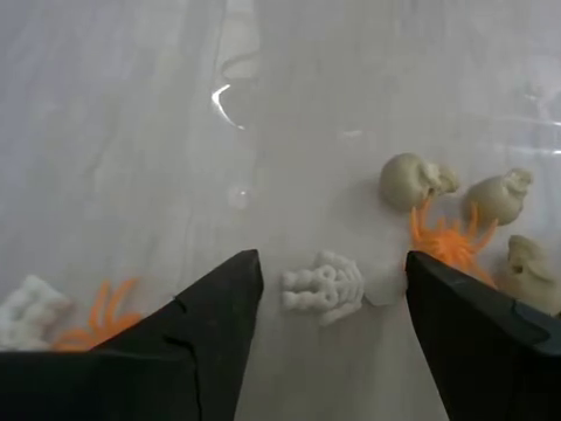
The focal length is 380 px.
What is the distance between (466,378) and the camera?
2.92 inches

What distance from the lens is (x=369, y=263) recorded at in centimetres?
10.8

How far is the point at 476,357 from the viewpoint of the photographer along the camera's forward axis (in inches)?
2.78

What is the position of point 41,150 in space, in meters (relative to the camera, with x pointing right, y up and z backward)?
(-0.070, 0.018, -0.115)

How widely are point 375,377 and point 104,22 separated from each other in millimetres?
143

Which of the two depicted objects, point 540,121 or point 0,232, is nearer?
point 0,232

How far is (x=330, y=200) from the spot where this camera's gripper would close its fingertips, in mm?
22

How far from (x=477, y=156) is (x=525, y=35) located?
68 mm

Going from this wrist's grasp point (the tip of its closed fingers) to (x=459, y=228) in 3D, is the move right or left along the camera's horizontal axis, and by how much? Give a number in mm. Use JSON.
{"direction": "right", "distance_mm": 38}

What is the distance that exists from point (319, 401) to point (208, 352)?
44mm

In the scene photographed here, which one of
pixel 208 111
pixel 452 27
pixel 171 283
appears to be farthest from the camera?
pixel 452 27

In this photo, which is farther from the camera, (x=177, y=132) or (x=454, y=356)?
(x=177, y=132)

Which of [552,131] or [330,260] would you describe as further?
[552,131]

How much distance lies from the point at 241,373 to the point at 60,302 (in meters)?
0.05

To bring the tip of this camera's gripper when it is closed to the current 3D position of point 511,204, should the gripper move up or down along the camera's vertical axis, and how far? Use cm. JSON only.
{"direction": "up", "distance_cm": 2.0}

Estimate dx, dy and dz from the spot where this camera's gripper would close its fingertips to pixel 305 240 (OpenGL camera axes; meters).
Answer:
(-0.010, 0.009, -0.002)

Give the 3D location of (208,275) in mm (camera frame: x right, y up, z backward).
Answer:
(-16, -15, -88)

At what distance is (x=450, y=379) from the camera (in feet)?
0.26

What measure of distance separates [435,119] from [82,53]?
4.78 inches

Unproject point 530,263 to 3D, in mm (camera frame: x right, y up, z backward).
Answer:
(72, -15, -105)

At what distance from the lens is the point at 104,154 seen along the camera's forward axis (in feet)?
0.38

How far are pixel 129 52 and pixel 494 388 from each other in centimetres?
14.0

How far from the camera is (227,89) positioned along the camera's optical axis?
0.13 metres

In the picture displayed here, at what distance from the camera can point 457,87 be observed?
13.5 centimetres

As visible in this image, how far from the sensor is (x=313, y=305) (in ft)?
0.33

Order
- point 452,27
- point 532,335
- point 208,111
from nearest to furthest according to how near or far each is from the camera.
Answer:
point 532,335
point 208,111
point 452,27

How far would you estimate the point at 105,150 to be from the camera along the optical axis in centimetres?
11.6
